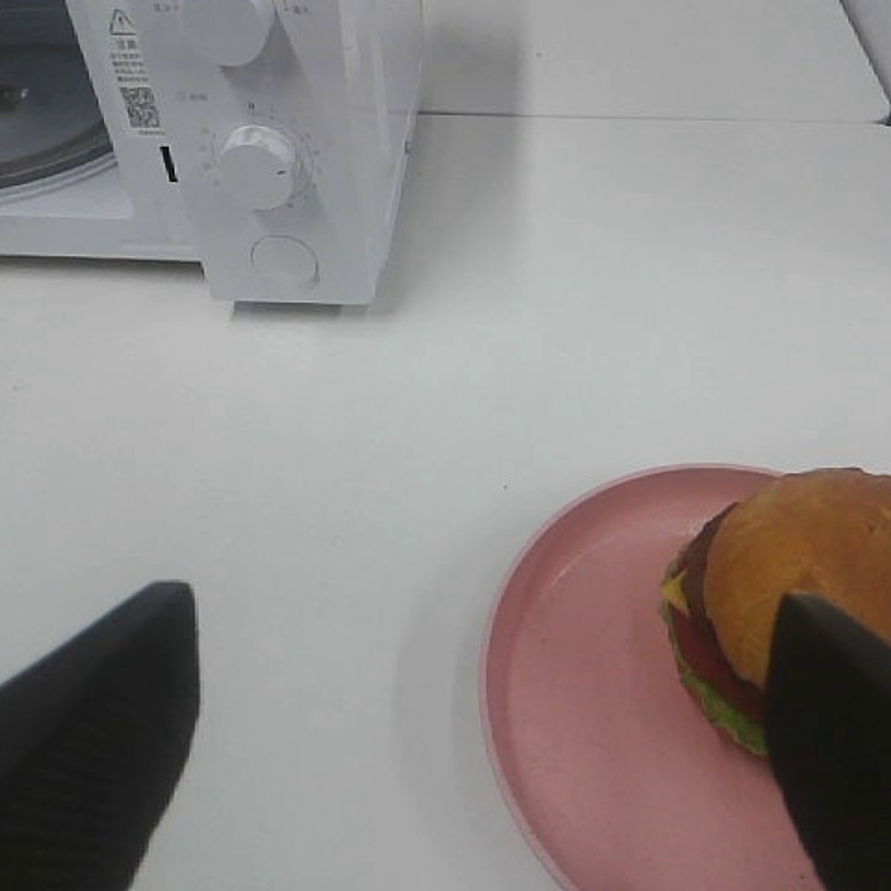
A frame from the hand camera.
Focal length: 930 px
Input: Suppose the burger and the round button near (283, 260) were shifted, keeping their distances from the camera, so it looked straight through both. Which would be at the back, the burger or the round button near (283, 260)?
Output: the round button
Input: To tow the burger farther from the round button near (283, 260), which way should the robot drag it, right or left?
Output: right
Input: To wedge a folded napkin into the gap between the burger and the round button near (283, 260), which side of the round button near (283, 260) should it go against, from the camera's view: right or left?
Output: right
Input: If a robot cleared objects in order of distance from the camera, farthest first, would the round button near (283, 260) be cleared before the burger?
Output: yes
